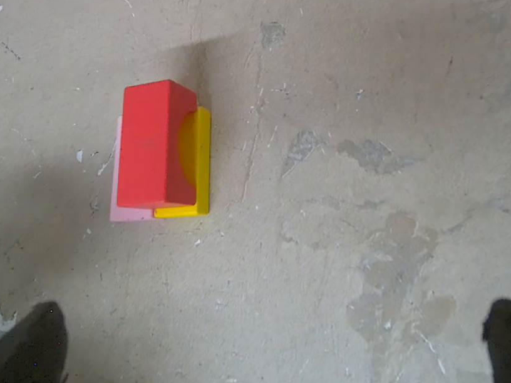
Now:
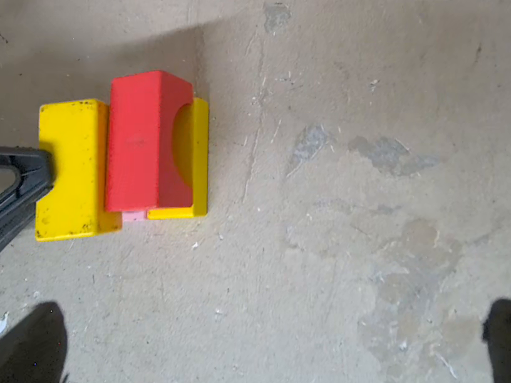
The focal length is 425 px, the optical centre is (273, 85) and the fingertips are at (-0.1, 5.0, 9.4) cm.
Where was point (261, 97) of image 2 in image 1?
[259, 106]
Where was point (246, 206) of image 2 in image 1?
[245, 205]
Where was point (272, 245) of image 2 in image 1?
[268, 240]
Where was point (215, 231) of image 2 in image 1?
[216, 228]
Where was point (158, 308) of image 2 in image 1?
[162, 301]
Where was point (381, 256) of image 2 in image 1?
[367, 246]
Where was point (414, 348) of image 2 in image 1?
[397, 327]
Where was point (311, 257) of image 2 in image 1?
[304, 249]
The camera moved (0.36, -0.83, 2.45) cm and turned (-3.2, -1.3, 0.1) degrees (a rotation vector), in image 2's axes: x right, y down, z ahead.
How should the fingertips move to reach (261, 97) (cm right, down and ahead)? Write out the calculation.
Match in image 1: (259, 106)
Lens distortion: small
Without the rotation = (259, 106) rotated by (3.2, 1.3, -0.1) degrees = (269, 82)
Parallax in y = 82 - 97 = -15 px
Pixels from centre = 82 - 85 = -3 px
Depth = (focal length · move down - pixels from centre · move ahead) / parallax = (425 · (-0.83) - (-3) · 2.45) / (-15) = (-352.75 - (-7.35)) / (-15) = -345.4 / (-15) = 23.0 cm
Right of the camera = (x - centre x) · depth / focal length = (261 - 273) · 23.0 / 425 = -0.6 cm
Down from the camera = (y - centre y) · depth / focal length = (97 - 85) · 23.0 / 425 = 0.6 cm
From the fingertips = (right, down, depth) - fingertips = (-0.6, 0.6, 23.0) - (-0.1, 5.0, 9.4) = (-0.5, -4.4, 13.6) cm
Is that point where the fingertips would close? no
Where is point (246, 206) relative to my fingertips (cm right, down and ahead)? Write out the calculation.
Match in image 1: (245, 205)
Lens distortion: small
Without the rotation = (245, 205) rotated by (3.2, 1.3, -0.1) degrees = (255, 180)
Parallax in y = 180 - 206 = -26 px
Pixels from centre = 180 - 85 = 95 px
Depth = (focal length · move down - pixels from centre · move ahead) / parallax = (425 · (-0.83) - 95 · 2.45) / (-26) = (-352.75 - 232.75) / (-26) = -585.5 / (-26) = 22.5 cm
Right of the camera ≈ -1.4 cm
Down from the camera ≈ 6.0 cm
From the fingertips = (right, down, depth) - fingertips = (-1.4, 6.0, 22.5) - (-0.1, 5.0, 9.4) = (-1.3, 1.0, 13.1) cm
Is that point where the fingertips would close? no
